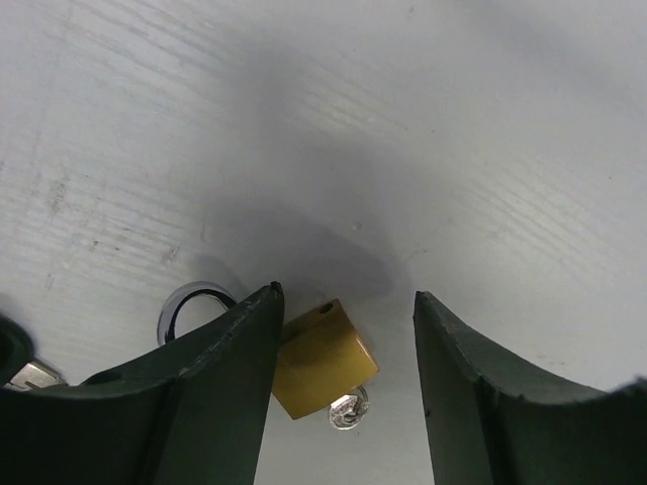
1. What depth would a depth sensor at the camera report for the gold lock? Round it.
about 15 cm
